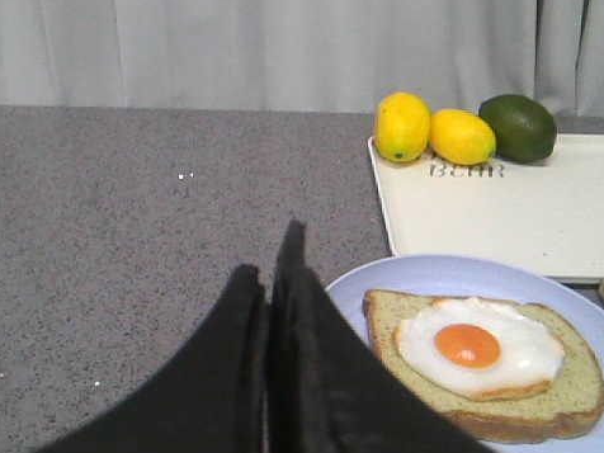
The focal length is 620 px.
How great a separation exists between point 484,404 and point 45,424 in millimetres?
265

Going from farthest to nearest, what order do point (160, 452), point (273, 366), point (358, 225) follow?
point (358, 225)
point (273, 366)
point (160, 452)

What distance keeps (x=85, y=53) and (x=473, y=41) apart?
475 mm

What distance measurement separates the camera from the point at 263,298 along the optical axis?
11.9 centimetres

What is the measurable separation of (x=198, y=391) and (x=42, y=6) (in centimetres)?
75.0

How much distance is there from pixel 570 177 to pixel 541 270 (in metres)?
0.180

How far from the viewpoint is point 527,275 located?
1.567 ft

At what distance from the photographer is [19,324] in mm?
461

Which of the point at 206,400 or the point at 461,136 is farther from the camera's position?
the point at 461,136

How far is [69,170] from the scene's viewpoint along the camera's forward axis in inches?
25.64

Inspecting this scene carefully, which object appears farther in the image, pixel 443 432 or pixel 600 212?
pixel 600 212

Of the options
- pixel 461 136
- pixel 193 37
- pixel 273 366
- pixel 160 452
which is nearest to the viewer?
pixel 160 452

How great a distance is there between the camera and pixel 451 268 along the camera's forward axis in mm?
491

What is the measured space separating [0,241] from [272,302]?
1.610 feet

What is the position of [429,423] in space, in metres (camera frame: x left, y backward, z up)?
(-0.014, -0.072, -0.022)

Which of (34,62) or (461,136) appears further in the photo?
(34,62)

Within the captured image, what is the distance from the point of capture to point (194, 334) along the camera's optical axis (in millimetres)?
94

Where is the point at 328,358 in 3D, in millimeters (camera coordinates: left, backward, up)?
(-3, -86, -18)

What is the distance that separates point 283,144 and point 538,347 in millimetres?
389

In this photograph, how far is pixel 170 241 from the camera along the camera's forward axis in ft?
1.802

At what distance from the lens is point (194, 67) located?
0.758 meters

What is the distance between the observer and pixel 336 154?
0.697 meters

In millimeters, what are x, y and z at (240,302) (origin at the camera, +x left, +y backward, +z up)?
(10, -106, -13)
